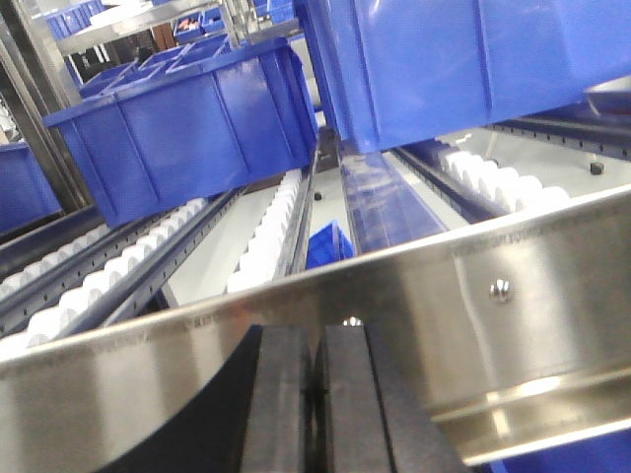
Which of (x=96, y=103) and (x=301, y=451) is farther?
(x=96, y=103)

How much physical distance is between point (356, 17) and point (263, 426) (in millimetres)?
434

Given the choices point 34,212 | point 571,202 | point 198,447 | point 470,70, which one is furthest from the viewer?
point 34,212

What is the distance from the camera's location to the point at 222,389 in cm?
8.6

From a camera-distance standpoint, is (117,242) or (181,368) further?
(117,242)

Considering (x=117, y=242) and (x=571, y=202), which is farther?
(x=117, y=242)

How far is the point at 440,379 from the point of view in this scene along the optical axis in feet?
0.637

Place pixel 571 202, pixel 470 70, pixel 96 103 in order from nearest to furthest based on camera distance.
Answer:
pixel 571 202 < pixel 470 70 < pixel 96 103

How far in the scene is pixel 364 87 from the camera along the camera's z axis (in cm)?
47.8

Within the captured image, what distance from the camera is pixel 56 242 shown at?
0.772 m

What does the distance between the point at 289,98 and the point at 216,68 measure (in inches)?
4.13

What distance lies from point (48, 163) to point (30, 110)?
97 mm

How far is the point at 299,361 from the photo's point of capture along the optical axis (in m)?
0.094

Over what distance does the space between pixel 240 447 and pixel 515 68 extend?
1.546ft

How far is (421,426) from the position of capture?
0.251ft

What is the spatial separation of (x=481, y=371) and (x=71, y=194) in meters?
0.899

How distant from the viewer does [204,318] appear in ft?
0.635

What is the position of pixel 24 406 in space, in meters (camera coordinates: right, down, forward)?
(-0.113, 0.078, 0.199)

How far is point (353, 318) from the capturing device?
0.619 ft

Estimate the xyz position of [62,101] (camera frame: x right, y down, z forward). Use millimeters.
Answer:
(-448, -214, 916)

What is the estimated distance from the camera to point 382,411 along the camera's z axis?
0.080 meters

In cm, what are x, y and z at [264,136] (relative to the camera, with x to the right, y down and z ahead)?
(-5.4, -11.3, 69.6)
